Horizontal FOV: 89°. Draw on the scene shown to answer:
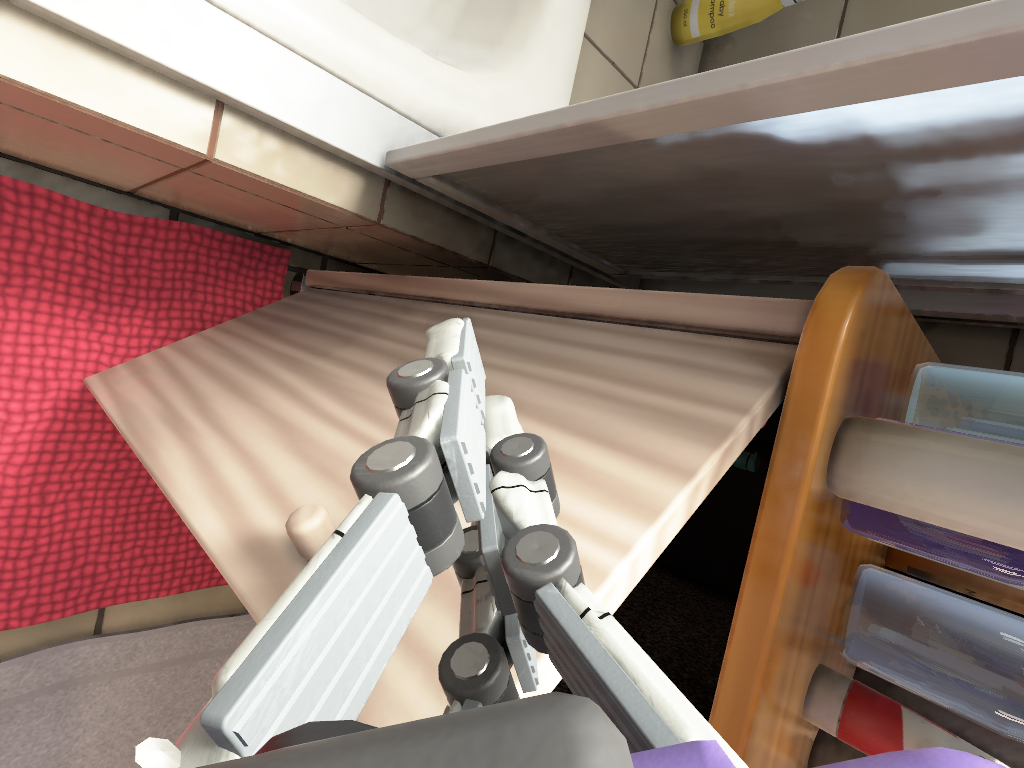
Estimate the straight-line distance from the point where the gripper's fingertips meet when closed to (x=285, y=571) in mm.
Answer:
126

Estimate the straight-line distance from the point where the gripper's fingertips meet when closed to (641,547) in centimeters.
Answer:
7.6

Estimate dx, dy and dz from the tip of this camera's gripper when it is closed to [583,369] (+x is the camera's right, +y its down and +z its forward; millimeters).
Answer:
(51, -29, 168)

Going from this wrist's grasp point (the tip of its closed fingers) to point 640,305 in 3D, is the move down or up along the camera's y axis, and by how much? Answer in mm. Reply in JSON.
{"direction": "up", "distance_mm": 75}

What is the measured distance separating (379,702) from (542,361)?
22.6cm

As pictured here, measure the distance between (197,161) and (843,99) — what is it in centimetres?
44.0

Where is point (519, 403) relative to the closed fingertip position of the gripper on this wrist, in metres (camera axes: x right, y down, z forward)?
(0.011, -0.009, 0.149)

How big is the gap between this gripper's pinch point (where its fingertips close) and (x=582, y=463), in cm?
9.6

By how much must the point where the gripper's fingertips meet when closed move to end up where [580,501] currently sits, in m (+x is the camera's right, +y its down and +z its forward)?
(0.035, 0.029, 0.063)

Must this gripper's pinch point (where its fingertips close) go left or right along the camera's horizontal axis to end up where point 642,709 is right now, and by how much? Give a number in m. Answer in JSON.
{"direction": "right", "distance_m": 0.024}

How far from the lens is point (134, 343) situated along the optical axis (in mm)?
653

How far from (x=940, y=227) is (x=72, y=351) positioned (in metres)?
0.861

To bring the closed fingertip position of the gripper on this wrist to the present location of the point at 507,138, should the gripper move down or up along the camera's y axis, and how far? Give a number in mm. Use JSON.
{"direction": "up", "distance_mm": 192}

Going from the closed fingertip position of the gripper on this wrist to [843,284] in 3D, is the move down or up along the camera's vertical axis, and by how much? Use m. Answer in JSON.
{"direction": "up", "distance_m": 0.070}

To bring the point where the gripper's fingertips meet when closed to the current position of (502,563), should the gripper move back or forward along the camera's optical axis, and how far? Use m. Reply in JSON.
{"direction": "back", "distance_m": 0.054}

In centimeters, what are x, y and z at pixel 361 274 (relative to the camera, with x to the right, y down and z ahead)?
(-18.3, -13.3, 63.1)

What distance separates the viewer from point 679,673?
1.588 feet

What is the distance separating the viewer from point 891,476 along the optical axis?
0.242 meters

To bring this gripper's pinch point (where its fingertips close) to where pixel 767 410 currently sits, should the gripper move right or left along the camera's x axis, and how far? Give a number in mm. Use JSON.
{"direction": "right", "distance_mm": 133}

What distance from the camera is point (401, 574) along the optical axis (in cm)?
8.0
